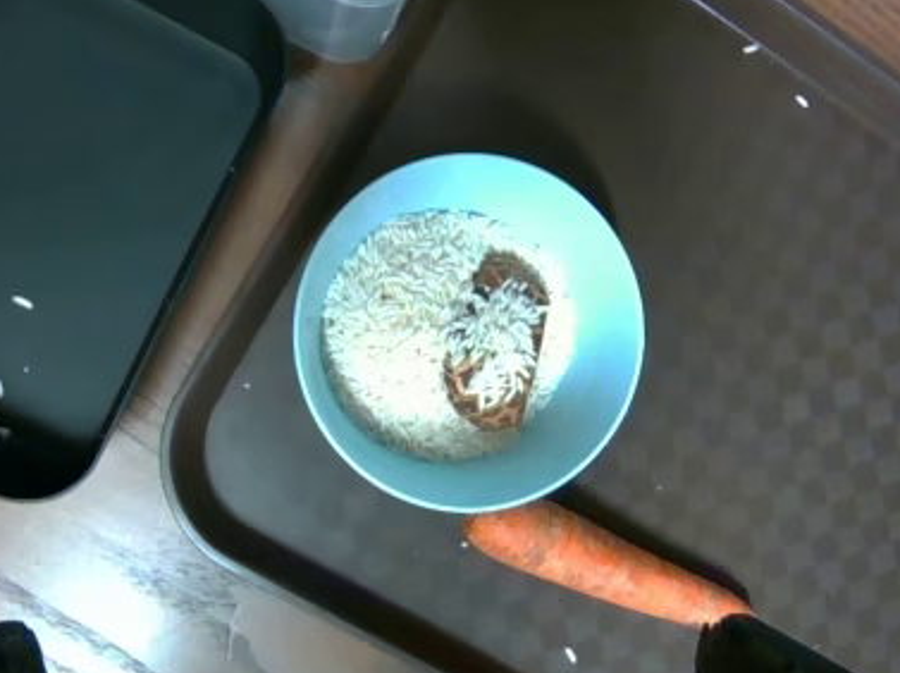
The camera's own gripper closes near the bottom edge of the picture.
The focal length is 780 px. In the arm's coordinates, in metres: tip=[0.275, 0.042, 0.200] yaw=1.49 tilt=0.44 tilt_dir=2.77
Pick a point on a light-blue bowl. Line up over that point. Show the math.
Light-blue bowl: at (492, 184)
Going straight down, the gripper lands at: (295, 453)
Error right in the image ≈ 0.067 m
Error up in the image ≈ 0.100 m
Image right, in the arm's axes = (cos(yaw), sin(yaw)) = (cos(1.49), sin(1.49)) = (0.081, 0.997)
Image up, in the arm's axes = (-sin(yaw), cos(yaw)) = (-0.997, 0.081)
Move = error right × image right + error up × image up = 0.067 × (0.081, 0.997) + 0.100 × (-0.997, 0.081) = (-0.094, 0.075) m
Goal = tip + move = (0.275, 0.042) + (-0.094, 0.075) = (0.181, 0.117) m
Distance to move = √((-0.094)² + 0.075²) = 0.120 m
Lined up before the move (within 0.02 m)? 0.120 ≥ 0.02, so no
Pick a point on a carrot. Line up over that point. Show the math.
Carrot: at (535, 538)
Going straight down, the gripper lands at: (295, 453)
Error right in the image ≈ 0.086 m
Error up in the image ≈ -0.027 m
Image right, in the arm's axes = (cos(yaw), sin(yaw)) = (cos(1.49), sin(1.49)) = (0.081, 0.997)
Image up, in the arm's axes = (-sin(yaw), cos(yaw)) = (-0.997, 0.081)
Move = error right × image right + error up × image up = 0.086 × (0.081, 0.997) + (-0.027) × (-0.997, 0.081) = (0.034, 0.084) m
Goal = tip + move = (0.275, 0.042) + (0.034, 0.084) = (0.309, 0.126) m
Distance to move = √(0.034² + 0.084²) = 0.091 m
Lined up before the move (within 0.02 m)? 0.091 ≥ 0.02, so no
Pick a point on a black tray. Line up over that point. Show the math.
Black tray: at (870, 454)
Going straight down, the gripper lands at: (295, 453)
Error right in the image ≈ 0.246 m
Error up in the image ≈ 0.000 m
Image right, in the arm's axes = (cos(yaw), sin(yaw)) = (cos(1.49), sin(1.49)) = (0.081, 0.997)
Image up, in the arm's axes = (-sin(yaw), cos(yaw)) = (-0.997, 0.081)
Move = error right × image right + error up × image up = 0.246 × (0.081, 0.997) + 0.000 × (-0.997, 0.081) = (0.020, 0.245) m
Goal = tip + move = (0.275, 0.042) + (0.020, 0.245) = (0.295, 0.287) m
Distance to move = √(0.020² + 0.245²) = 0.246 m
Lined up before the move (within 0.02 m)? 0.246 ≥ 0.02, so no
